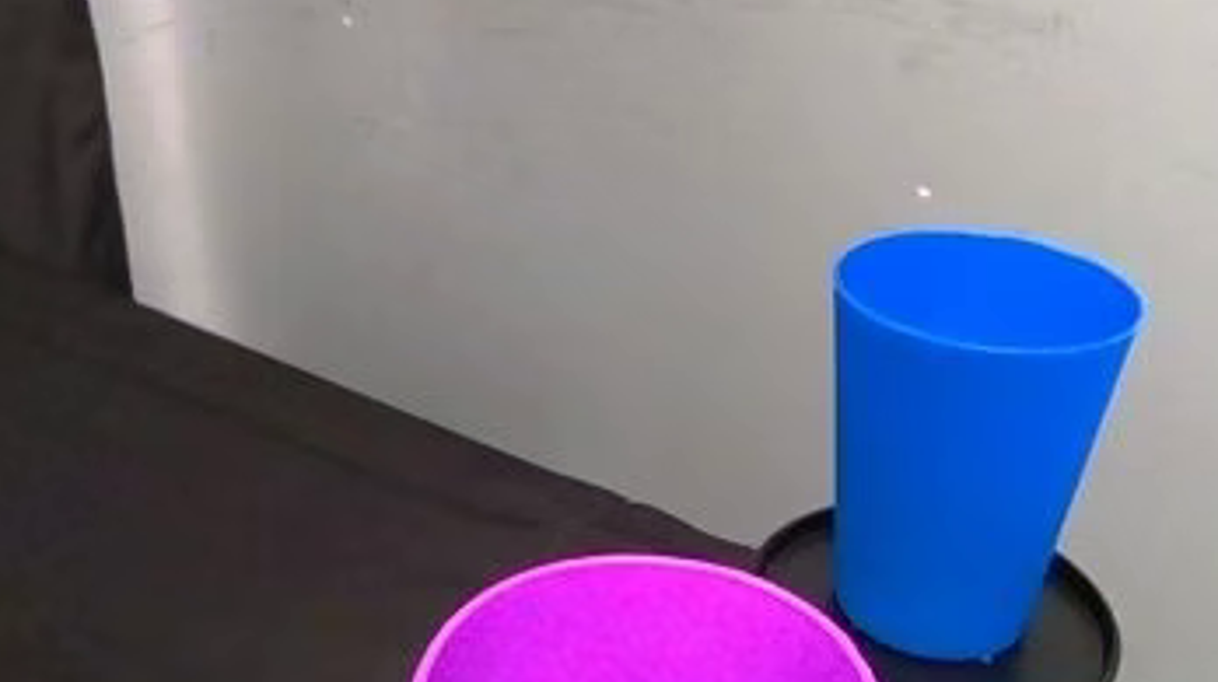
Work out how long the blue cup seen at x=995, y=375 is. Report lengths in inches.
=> 3.8 inches
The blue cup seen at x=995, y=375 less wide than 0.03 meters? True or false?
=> False
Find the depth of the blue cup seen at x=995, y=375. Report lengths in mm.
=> 265 millimeters
